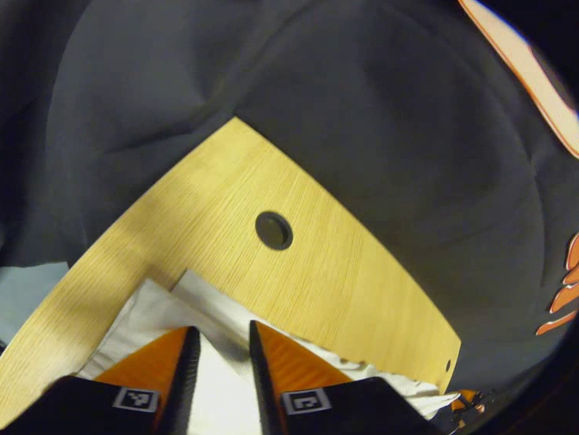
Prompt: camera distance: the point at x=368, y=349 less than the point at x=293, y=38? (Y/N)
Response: N.

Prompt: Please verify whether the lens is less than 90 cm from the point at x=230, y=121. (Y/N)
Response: Y.

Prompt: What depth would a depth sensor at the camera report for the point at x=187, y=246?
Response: 24.8 cm.

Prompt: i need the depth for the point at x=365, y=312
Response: 38.3 cm.

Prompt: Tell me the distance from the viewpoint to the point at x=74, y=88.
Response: 18.8 cm.

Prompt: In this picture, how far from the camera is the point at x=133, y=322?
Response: 16.9 cm.

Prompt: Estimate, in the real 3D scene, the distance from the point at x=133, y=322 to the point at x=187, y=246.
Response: 11.0 cm.

